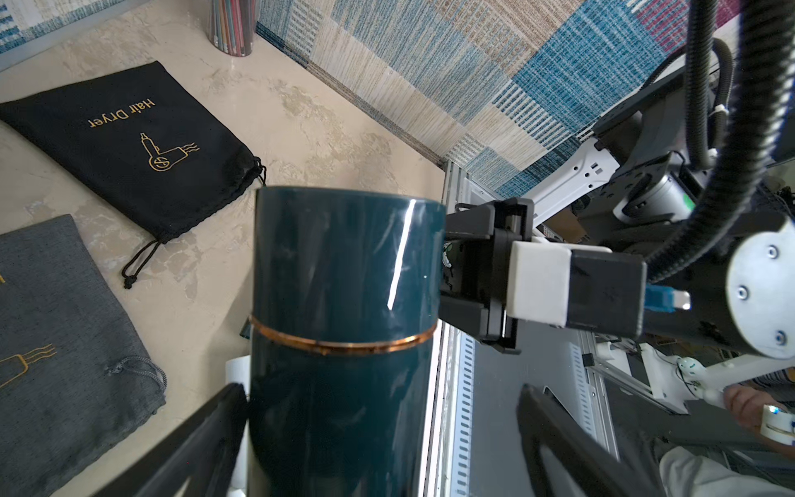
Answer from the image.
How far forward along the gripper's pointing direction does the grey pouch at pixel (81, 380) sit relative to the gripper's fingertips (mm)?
132

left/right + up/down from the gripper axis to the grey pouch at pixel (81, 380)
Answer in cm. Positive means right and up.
(-31.1, -16.1)

